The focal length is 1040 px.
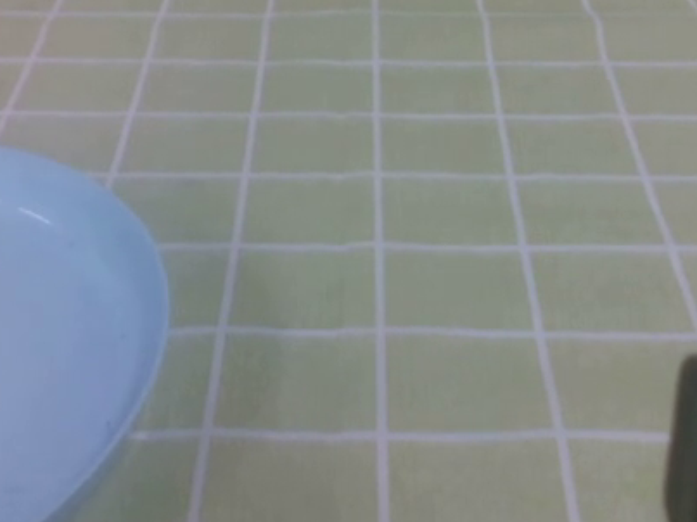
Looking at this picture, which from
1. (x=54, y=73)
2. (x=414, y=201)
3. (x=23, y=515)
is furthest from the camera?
(x=54, y=73)

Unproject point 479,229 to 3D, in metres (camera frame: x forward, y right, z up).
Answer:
(0.344, 0.044, 0.011)

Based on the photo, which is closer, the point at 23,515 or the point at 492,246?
the point at 23,515

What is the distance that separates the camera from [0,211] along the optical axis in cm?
33.5

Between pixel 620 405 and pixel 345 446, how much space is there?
0.256 feet

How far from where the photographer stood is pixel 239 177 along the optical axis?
14.16 inches

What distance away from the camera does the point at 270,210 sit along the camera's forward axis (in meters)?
0.347

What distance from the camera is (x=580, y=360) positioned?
11.89 inches

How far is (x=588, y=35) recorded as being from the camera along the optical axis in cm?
44.0

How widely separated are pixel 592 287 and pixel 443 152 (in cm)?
8.0

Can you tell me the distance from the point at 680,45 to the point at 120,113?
9.15 inches

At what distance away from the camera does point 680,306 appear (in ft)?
1.050

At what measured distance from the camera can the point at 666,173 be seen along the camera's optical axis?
14.55 inches

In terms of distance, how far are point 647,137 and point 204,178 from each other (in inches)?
6.44

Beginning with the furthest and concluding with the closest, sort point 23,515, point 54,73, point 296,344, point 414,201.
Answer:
point 54,73 → point 414,201 → point 296,344 → point 23,515

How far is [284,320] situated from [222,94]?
0.406 ft

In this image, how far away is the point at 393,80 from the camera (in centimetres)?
40.9

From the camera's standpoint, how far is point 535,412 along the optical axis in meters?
0.287

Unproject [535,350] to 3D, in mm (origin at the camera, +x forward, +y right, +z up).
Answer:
(304, 54, -26)

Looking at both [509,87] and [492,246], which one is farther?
[509,87]

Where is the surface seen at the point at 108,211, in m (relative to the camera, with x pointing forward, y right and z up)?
(0.322, -0.074, 0.015)

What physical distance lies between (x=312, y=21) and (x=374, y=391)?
0.674 ft
